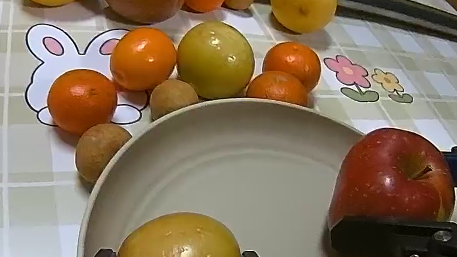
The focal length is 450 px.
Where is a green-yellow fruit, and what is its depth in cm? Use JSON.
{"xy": [215, 56], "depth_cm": 24.2}
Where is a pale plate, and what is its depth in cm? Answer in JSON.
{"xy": [248, 163], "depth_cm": 22.8}
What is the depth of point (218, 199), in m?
0.210
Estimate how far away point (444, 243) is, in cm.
13.6
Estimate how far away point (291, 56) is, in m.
0.268
